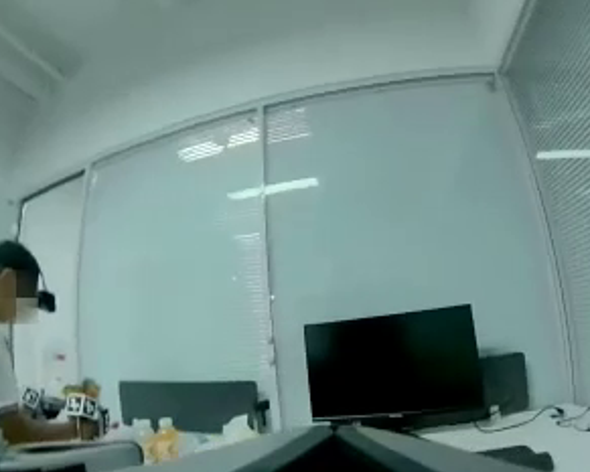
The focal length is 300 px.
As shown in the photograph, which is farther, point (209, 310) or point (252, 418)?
point (209, 310)

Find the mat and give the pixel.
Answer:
(518,460)

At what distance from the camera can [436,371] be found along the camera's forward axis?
90.1 cm

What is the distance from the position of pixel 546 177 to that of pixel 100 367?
8.123 ft

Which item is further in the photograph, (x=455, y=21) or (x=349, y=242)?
(x=455, y=21)

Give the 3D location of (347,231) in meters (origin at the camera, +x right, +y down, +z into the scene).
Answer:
(0.231, -0.020, 1.333)

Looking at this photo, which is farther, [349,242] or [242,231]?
[242,231]

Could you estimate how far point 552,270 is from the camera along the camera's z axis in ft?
3.339

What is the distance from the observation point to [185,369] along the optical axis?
137.3 centimetres

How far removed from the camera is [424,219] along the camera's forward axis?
1.248m

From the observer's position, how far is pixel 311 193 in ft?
4.714

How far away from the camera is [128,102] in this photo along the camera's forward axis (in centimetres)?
206.4

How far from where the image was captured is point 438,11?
1.537 m

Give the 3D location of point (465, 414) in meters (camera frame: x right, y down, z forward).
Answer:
(0.643, 0.672, 0.929)

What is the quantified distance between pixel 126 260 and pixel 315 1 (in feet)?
6.597

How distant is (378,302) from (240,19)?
2089 mm

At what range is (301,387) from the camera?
1.202m

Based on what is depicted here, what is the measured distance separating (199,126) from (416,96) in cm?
120.8
